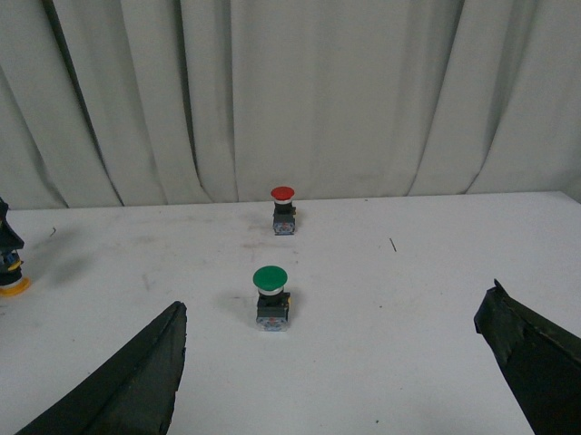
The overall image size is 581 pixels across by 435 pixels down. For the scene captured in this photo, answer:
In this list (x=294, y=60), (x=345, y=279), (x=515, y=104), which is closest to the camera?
(x=345, y=279)

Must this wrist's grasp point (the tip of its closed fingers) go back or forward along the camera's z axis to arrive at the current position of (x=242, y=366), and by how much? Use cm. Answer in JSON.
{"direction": "forward", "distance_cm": 28.9}

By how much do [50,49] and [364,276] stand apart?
22.72 inches

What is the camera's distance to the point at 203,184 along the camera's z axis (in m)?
0.680

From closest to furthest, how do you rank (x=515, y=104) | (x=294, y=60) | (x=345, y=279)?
1. (x=345, y=279)
2. (x=294, y=60)
3. (x=515, y=104)

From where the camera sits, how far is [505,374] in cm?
9.2

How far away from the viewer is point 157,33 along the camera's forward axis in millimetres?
519

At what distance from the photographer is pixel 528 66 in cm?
55.9

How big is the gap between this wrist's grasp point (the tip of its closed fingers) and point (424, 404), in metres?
0.314

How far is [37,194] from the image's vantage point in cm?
68.9

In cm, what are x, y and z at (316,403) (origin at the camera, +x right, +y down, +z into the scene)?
(2.5, 17.8, 35.1)

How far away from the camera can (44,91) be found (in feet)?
1.865

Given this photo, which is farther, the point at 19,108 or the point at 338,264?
the point at 19,108

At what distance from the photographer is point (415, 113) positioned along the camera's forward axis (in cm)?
61.4

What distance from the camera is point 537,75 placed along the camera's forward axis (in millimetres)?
569

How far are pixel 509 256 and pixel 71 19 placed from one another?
733 mm

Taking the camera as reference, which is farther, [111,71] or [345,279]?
[111,71]

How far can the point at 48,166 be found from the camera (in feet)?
2.130

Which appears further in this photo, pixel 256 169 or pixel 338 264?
pixel 256 169

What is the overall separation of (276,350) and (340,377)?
78mm

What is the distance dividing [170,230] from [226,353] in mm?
297

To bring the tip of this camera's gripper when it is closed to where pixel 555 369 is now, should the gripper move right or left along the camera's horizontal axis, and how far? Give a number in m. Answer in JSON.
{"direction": "right", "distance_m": 0.048}

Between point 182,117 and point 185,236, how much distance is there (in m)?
0.199

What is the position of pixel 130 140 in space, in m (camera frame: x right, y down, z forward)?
(-0.278, -0.140, 0.622)

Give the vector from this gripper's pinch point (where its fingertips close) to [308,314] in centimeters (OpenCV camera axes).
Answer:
(1.3, 9.3, 35.1)

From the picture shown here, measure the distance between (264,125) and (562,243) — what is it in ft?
1.691

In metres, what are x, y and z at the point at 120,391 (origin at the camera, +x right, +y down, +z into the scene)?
(-0.032, 0.032, 0.067)
